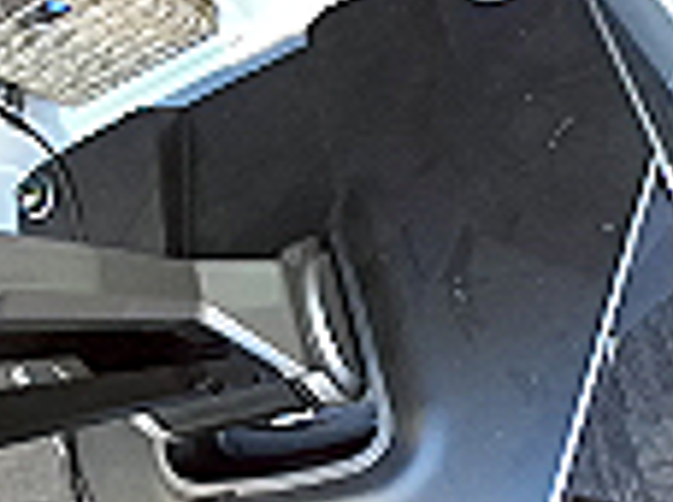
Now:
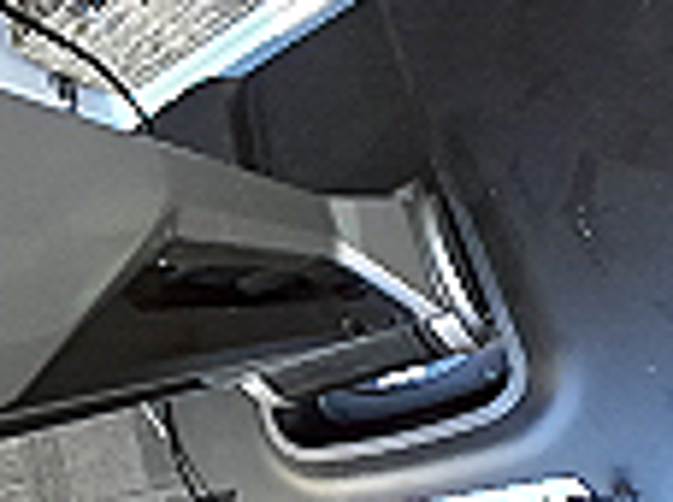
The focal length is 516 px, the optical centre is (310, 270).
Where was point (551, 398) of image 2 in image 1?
[415, 454]
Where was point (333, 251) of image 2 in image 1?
[202, 315]
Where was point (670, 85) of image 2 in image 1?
[541, 175]
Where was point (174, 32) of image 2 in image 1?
[122, 54]
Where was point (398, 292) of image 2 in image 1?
[263, 351]
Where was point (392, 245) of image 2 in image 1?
[264, 309]
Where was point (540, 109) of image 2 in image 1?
[432, 181]
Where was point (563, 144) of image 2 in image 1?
[449, 217]
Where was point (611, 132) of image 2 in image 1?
[489, 211]
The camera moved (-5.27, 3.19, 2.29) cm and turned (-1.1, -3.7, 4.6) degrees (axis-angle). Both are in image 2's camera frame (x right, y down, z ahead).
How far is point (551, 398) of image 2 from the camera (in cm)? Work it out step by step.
Match in image 1: (415, 454)
Lens distortion: small
With the camera's turn undone = (415, 454) rotated by (1.1, 3.7, -4.6) degrees = (464, 435)
Parallax in x = 464 − 551 = -87 px
Pixels from centre = 464 − 310 = 154 px
Depth = (focal length × move right − pixels from centre × move ahead) ÷ parallax = (516 × (-5.27) − 154 × 2.29) ÷ (-87) = (-2719.32 − 352.66) ÷ (-87) = -3071.98 ÷ (-87) = 35.3 cm
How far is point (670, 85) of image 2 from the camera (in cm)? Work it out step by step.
Match in image 1: (541, 175)
Lens distortion: small
With the camera's turn undone = (541, 175) rotated by (1.1, 3.7, -4.6) degrees = (574, 141)
Parallax in x = 574 − 670 = -96 px
Pixels from centre = 574 − 310 = 264 px
Depth = (focal length × move right − pixels from centre × move ahead) ÷ parallax = (516 × (-5.27) − 264 × 2.29) ÷ (-96) = (-2719.32 − 604.56) ÷ (-96) = -3323.88 ÷ (-96) = 34.6 cm
